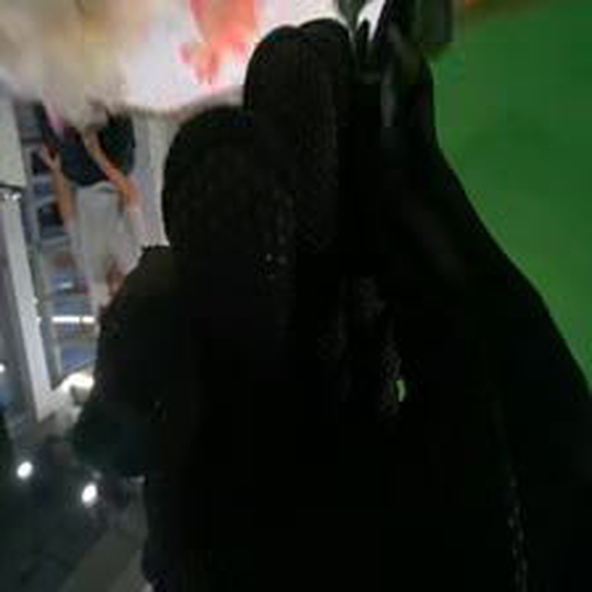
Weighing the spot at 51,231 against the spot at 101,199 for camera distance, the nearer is the spot at 101,199.
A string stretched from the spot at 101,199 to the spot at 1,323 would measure 9.7 ft.
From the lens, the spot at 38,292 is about 12.7 ft away.
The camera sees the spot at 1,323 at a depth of 12.5 ft.
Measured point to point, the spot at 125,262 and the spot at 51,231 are 7.3 ft apart.
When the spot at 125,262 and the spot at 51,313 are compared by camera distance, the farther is the spot at 51,313.
